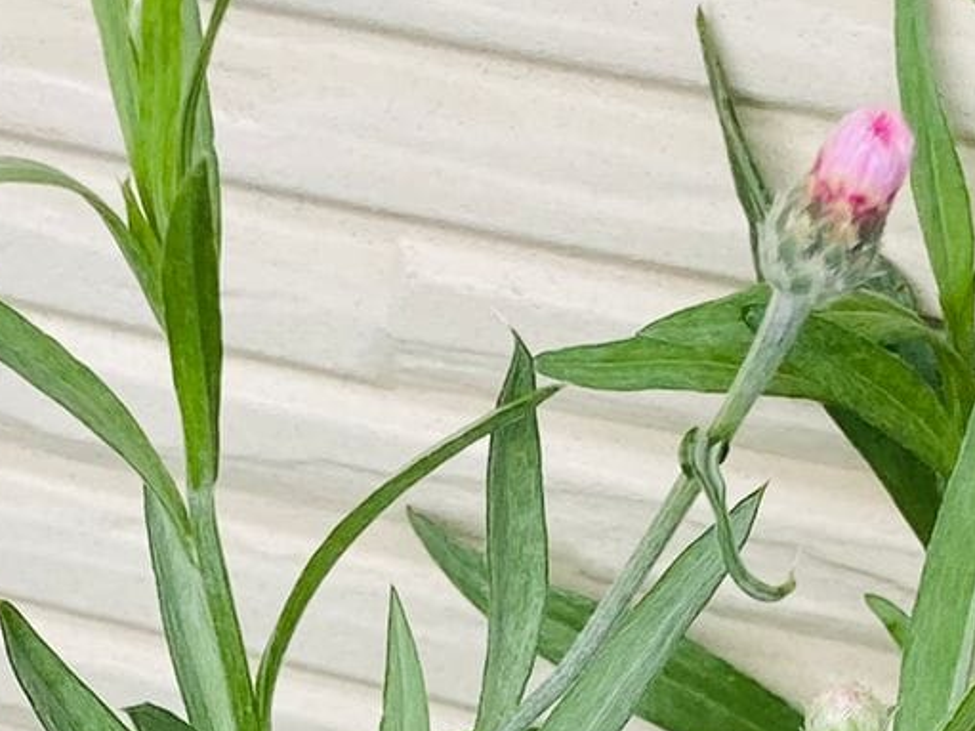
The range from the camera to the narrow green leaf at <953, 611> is 35 cm.
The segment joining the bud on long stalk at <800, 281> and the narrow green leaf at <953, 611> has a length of 5 cm.
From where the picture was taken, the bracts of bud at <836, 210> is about 31 cm away.
